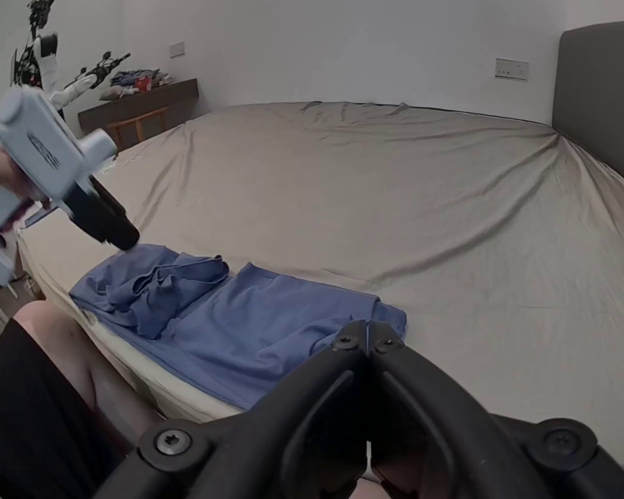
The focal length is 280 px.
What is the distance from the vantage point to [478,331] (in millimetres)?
263

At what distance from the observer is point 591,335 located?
20.7 centimetres

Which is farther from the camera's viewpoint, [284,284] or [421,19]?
[421,19]

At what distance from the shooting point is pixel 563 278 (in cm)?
28.0

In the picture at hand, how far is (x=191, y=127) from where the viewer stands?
1.254 meters

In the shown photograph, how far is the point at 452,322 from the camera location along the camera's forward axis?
0.280 meters

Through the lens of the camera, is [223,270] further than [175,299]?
Yes

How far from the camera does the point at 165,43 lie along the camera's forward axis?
159.4 centimetres

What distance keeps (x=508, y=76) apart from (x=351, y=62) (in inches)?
32.21

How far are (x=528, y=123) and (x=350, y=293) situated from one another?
126.1 centimetres

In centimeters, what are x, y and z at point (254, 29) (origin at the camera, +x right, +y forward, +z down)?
(-40.6, 131.8, -126.1)

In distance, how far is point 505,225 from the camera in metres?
0.395

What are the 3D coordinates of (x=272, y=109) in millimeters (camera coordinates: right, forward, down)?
(-230, 1369, -721)

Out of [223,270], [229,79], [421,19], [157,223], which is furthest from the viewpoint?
[229,79]

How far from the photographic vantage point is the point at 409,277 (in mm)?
346

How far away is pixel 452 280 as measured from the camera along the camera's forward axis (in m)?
0.329

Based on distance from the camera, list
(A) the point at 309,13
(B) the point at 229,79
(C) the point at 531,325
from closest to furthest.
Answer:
1. (C) the point at 531,325
2. (A) the point at 309,13
3. (B) the point at 229,79

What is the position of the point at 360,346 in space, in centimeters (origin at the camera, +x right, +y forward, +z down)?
(1.5, 9.2, 3.3)

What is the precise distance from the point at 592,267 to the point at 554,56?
126.0cm

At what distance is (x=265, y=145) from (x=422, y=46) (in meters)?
0.945

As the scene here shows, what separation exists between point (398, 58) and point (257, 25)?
0.866 m

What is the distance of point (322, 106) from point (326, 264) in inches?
47.64

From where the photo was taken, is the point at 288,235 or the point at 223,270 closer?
the point at 223,270
